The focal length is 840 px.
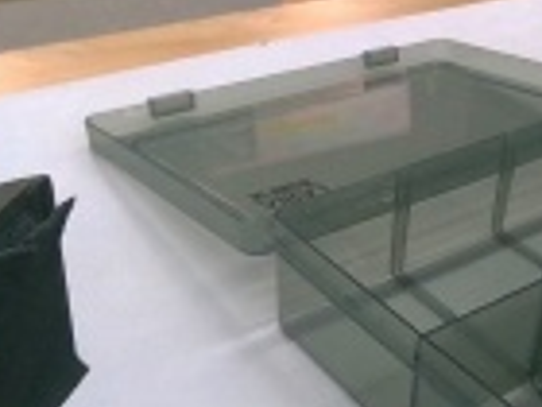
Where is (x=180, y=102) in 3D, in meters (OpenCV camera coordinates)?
(-0.038, -0.044, 0.379)

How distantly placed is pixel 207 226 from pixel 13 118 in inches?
5.22

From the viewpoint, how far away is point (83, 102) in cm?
39.8

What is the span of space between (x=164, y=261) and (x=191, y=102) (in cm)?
10.9

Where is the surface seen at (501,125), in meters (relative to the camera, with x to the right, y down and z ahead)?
(0.107, -0.036, 0.379)

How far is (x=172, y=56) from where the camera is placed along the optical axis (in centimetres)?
47.6

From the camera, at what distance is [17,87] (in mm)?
447

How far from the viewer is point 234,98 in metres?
0.39

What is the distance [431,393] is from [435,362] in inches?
0.45

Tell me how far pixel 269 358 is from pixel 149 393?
3.5 cm

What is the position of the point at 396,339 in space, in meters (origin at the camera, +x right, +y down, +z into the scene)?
(0.031, 0.033, 0.201)

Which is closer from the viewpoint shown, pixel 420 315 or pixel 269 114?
pixel 420 315

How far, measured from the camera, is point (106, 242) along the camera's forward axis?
0.992ft

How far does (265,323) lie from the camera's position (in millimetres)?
264

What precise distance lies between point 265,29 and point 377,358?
1.100ft

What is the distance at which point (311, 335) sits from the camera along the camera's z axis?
246 millimetres

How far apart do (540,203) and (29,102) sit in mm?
232

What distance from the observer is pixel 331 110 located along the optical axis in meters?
0.39

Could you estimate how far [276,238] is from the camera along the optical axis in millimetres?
236

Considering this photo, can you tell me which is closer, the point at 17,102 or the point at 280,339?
the point at 280,339
